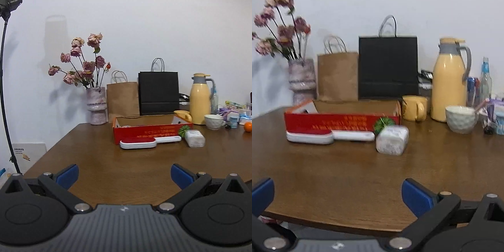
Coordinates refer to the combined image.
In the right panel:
How far does the camera sit from the spot at pixel (278, 107), in cm? Just the number. 100.3
Tell me the distance between the camera and the red open cardboard box @ (338, 123). Give it in cm. Just the number. 56.1
What's the depth to the yellow mug @ (415, 108), in cm? Just the number. 76.4
Could you check if the spot at pixel (456, 24) is closer to the camera than 140 cm? (Y/N) Y
Given the spot at pixel (336, 130) and the spot at pixel (382, 233), return the one closer to the camera. spot at pixel (382, 233)
At what distance from the camera does the spot at pixel (501, 212) appear, in cm? Just the number. 7.5
What's the z-distance of the spot at pixel (254, 226) from the camera, in cm? Just the number. 5.6
